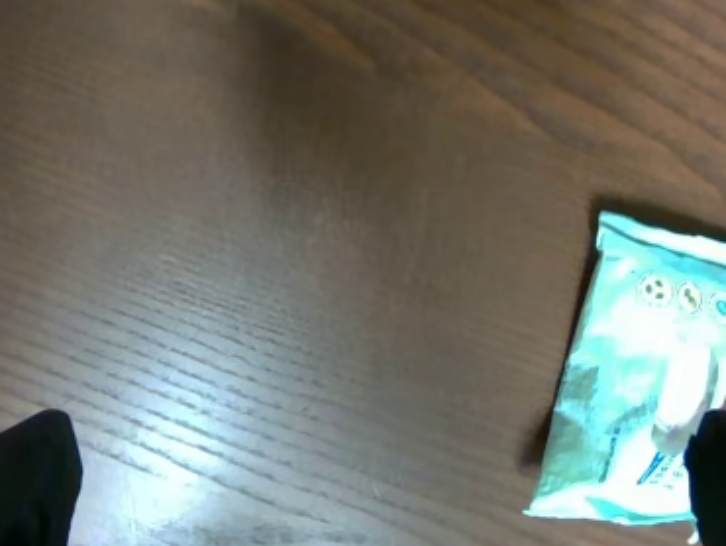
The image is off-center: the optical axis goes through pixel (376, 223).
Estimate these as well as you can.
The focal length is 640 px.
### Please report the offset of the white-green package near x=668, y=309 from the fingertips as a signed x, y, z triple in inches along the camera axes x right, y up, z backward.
[4.5, 0.0, -5.9]

